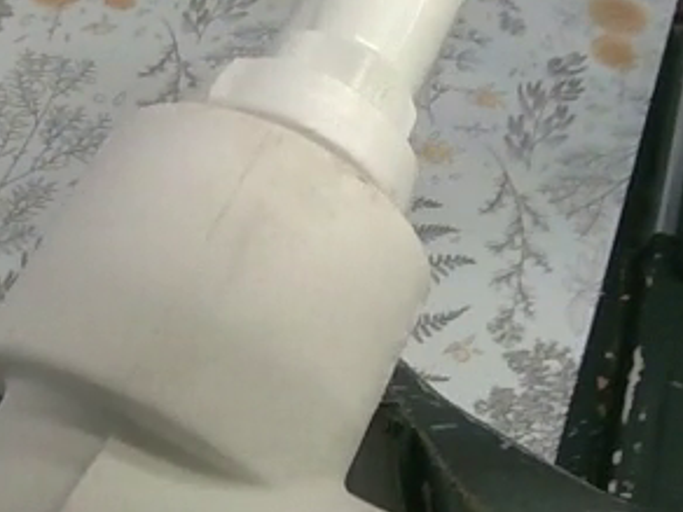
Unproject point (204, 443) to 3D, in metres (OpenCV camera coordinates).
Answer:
(-0.013, 0.018, 0.087)

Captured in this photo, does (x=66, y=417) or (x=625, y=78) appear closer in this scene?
(x=66, y=417)

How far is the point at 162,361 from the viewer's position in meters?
0.086

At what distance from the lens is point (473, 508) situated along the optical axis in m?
0.091

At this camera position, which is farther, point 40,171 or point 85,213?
point 40,171

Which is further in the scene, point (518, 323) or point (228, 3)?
point (228, 3)

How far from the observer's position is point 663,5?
2.099 feet

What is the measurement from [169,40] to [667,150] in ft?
0.969

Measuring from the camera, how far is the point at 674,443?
44.5 cm

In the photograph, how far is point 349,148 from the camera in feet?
0.318

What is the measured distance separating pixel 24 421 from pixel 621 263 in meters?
0.457

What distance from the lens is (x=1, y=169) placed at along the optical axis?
450 mm

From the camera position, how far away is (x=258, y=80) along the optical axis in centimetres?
9.8

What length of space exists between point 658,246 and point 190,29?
0.287 metres

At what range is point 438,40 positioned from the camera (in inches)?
4.35

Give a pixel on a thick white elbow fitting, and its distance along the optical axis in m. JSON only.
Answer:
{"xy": [197, 445], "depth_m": 0.087}

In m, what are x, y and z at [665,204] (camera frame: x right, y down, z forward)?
(0.175, -0.029, 0.531)

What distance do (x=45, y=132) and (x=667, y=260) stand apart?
335mm
